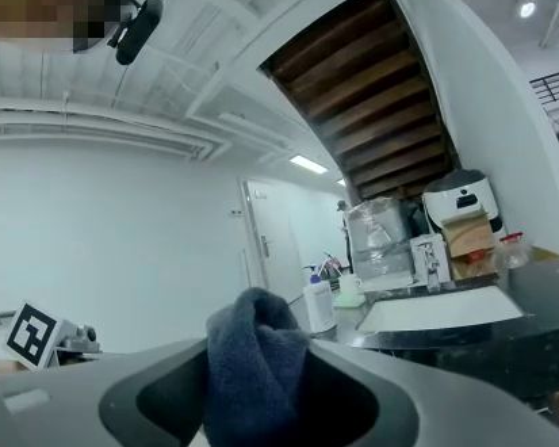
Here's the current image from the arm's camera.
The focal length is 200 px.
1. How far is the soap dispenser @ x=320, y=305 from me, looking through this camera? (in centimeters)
Looks like 56.4 centimeters.
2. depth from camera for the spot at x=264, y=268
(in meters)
The camera is 2.815 meters from the spot at x=264, y=268.
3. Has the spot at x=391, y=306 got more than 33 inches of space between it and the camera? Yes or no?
no
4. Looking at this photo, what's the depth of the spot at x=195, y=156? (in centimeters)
Somewhere near 244.2 centimeters.
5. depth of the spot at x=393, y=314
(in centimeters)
I'd say 57.2 centimeters.
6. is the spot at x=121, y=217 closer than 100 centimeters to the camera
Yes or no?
no
